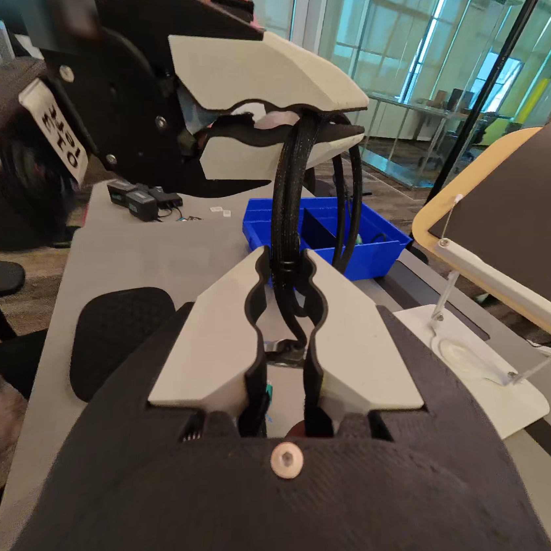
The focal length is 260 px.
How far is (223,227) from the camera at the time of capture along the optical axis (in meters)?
0.674

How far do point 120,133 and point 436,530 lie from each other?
192 mm

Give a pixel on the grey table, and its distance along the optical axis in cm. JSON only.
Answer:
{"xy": [162, 256], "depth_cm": 55.0}

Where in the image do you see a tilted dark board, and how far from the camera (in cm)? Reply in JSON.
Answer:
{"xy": [534, 218], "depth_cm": 32.4}

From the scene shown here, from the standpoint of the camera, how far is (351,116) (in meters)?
4.937

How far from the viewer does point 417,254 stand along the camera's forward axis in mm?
1987

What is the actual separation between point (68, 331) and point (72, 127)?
34.3cm

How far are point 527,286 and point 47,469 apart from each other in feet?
1.796

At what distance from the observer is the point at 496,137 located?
464.4 centimetres

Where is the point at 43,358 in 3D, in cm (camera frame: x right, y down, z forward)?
(-29.7, 10.7, 35.2)

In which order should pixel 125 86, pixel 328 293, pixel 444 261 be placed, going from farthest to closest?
1. pixel 444 261
2. pixel 125 86
3. pixel 328 293

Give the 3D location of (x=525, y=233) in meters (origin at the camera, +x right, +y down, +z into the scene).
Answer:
(0.317, -0.053, 0.323)

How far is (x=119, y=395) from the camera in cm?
6.6

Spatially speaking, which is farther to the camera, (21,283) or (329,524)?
(21,283)

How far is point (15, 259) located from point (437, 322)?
210.1cm

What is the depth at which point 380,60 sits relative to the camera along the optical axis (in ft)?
16.047

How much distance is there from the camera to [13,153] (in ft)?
0.310

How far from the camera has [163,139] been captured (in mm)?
147

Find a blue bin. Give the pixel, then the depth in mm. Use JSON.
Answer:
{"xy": [373, 256], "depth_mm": 520}

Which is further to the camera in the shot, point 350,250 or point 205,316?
point 350,250
